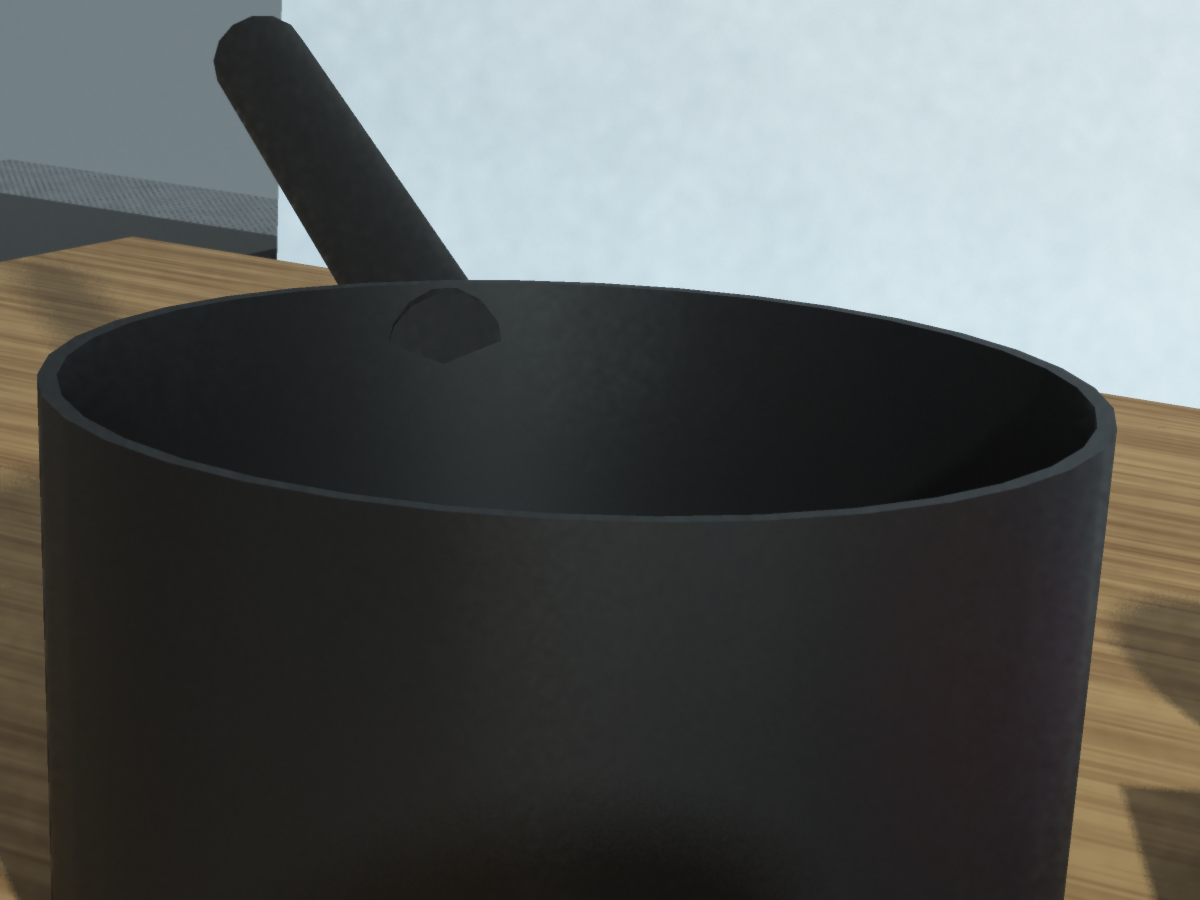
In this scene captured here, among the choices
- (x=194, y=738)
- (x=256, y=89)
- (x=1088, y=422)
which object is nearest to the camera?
(x=194, y=738)

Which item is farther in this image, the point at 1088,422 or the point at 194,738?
the point at 1088,422

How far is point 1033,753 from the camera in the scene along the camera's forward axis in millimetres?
461

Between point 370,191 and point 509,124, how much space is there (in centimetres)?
55.7

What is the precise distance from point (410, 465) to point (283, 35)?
16.5 cm

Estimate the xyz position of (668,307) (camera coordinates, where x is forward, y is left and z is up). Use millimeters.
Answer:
(574, -13, 26)

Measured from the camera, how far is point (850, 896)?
0.44 m

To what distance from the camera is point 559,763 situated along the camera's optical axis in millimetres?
422

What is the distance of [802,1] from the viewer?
1.09 metres

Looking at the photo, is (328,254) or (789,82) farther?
(789,82)

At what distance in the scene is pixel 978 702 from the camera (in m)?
0.45

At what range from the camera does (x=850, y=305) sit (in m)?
1.11

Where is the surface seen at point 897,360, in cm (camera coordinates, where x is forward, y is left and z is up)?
(55.4, -5.3, 1.6)

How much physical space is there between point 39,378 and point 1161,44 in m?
0.62

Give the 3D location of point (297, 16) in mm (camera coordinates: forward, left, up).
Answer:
(1209, 118, 169)

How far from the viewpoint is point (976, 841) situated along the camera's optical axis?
1.484 ft

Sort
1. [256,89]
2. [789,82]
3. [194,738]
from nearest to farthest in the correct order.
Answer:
[194,738], [256,89], [789,82]

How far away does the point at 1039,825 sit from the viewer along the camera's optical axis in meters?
0.47

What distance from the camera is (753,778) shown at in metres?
0.43

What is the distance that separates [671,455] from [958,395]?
6.2cm

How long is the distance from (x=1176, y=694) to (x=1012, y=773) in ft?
0.70

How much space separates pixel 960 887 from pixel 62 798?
0.453 ft

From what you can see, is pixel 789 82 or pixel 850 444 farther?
pixel 789 82
